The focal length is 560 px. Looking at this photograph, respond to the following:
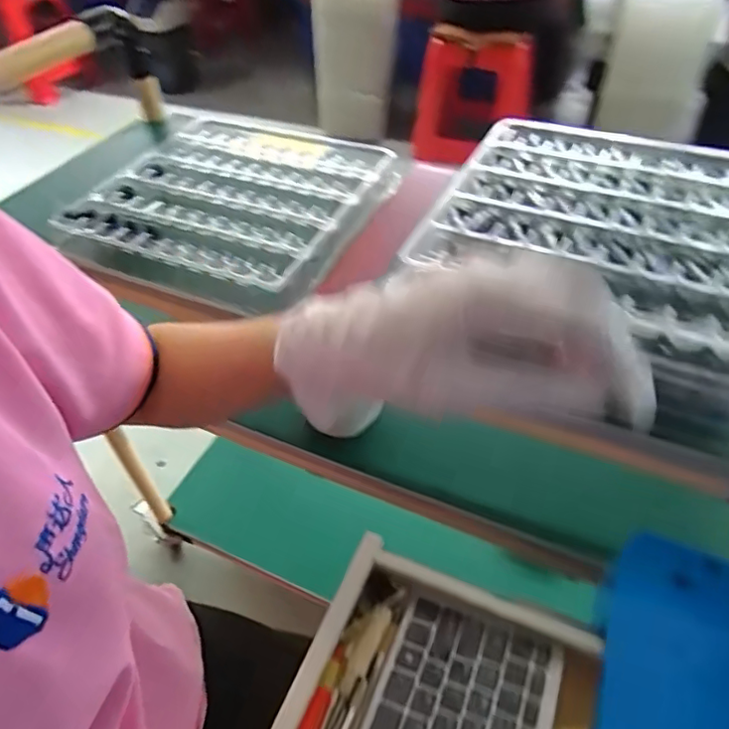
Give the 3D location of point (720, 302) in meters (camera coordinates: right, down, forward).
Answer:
(0.224, -0.039, 0.350)

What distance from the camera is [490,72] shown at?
1700 mm

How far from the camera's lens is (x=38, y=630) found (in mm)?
235

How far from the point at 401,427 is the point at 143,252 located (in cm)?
29.5

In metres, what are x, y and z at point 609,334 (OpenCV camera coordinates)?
(0.095, -0.012, 0.217)

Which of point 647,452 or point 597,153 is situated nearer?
point 647,452

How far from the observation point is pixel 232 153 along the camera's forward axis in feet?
2.007

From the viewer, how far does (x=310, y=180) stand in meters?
0.557

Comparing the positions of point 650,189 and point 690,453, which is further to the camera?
point 650,189

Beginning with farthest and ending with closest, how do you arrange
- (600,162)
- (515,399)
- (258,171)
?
(258,171) > (600,162) > (515,399)

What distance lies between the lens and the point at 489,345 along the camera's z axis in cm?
22.0

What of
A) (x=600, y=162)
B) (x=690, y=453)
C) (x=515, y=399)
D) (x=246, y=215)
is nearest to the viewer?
(x=515, y=399)

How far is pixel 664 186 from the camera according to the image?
0.445 metres

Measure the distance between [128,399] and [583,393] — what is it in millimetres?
257

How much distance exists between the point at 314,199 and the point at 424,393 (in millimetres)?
355

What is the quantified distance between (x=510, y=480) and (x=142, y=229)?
426mm

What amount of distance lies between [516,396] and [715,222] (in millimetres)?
274

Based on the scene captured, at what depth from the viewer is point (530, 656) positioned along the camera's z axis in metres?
0.410

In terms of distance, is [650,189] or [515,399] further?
[650,189]

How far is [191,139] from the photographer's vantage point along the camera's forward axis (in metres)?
0.625

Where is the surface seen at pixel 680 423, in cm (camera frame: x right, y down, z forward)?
(19.8, 3.7, 34.9)

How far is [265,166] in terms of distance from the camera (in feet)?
1.926

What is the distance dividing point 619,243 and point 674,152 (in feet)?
0.470
